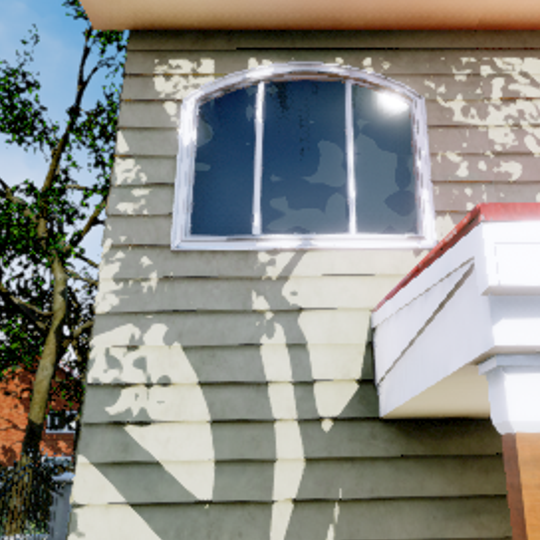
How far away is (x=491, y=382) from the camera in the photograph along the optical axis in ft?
5.53

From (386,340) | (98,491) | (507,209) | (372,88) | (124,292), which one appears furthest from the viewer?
(372,88)

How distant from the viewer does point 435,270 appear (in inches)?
80.2

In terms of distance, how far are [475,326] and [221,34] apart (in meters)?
4.43

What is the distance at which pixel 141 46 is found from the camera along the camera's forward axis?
5.38 m

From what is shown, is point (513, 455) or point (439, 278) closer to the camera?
point (513, 455)

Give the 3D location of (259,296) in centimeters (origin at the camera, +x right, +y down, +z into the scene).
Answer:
(-6, 17, 473)

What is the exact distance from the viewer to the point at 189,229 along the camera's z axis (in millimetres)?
4939

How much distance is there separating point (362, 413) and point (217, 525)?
3.82 ft

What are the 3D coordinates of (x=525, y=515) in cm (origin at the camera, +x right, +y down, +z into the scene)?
(60, 56, 150)

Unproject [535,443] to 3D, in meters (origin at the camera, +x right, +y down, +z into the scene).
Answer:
(0.65, 0.42, 1.54)

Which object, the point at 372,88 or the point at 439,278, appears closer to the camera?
the point at 439,278

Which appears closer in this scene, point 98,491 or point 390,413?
point 390,413

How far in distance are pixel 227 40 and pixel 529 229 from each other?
4.46 meters

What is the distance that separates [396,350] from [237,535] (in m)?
1.85

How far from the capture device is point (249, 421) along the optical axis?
14.8ft

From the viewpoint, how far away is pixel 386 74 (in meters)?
5.16

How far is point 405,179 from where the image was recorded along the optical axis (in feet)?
16.2

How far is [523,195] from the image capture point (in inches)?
188

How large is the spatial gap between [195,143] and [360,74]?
4.89 feet

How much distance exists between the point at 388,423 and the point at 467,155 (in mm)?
2159

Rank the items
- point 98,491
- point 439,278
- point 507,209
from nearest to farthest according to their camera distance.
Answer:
point 507,209 < point 439,278 < point 98,491

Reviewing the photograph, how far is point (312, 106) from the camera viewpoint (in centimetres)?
518
